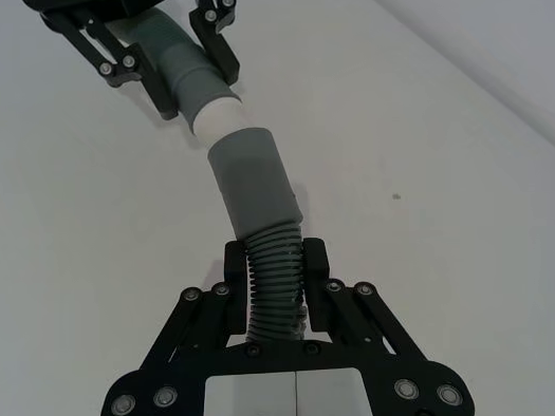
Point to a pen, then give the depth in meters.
Can't see any pen
What's the range from the camera to pixel (441, 208)?
0.273 metres
Report the depth value at pixel (44, 167).
0.256 metres
Find out if the corrugated pipe is farther than 0.32 metres from the camera
(Y/N)
N
What distance separates the plain grey cuff seen at (252, 183) from the camera?
0.163 metres
